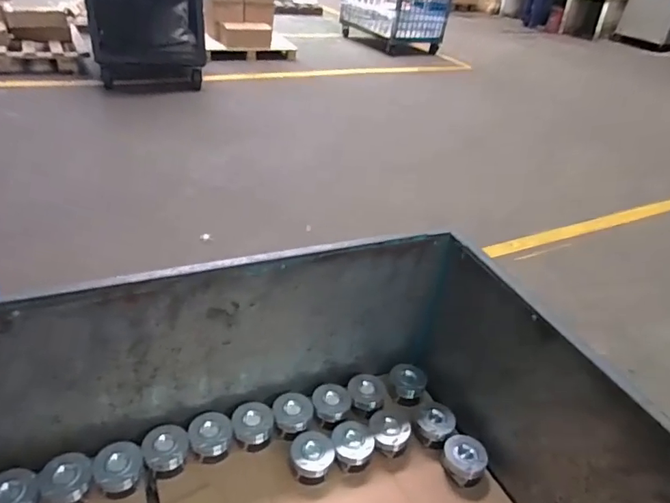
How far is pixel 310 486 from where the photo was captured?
832 millimetres

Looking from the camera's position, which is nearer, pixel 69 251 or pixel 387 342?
pixel 387 342

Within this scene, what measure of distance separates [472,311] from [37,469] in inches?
30.50

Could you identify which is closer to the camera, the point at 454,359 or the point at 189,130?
the point at 454,359

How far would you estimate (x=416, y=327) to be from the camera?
1.015 m

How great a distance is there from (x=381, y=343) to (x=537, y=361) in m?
0.337

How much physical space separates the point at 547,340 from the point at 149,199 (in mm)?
1802

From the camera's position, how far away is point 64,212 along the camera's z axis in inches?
79.03

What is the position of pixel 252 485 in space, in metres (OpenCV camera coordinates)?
(-0.138, 0.391, 0.819)

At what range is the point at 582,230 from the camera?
7.097ft

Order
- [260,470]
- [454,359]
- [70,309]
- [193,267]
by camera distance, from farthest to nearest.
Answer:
[454,359]
[260,470]
[193,267]
[70,309]

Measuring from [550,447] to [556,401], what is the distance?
0.268 feet

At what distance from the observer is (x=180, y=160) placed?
2.306 m

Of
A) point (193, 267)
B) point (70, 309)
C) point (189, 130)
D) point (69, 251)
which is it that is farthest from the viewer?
point (189, 130)

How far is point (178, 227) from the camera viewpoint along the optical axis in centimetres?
202.7

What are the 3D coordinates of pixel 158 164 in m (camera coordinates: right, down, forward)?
(-0.808, -0.398, 2.242)

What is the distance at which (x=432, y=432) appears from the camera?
90.8cm

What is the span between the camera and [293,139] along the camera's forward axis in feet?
8.418

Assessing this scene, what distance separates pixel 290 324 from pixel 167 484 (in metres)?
0.330

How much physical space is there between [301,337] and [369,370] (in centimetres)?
21.8

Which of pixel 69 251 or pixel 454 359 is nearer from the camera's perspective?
pixel 454 359

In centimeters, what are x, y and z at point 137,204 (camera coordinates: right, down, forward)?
(-84.2, -19.9, 208.7)

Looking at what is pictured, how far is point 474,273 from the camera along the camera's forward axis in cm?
86.1
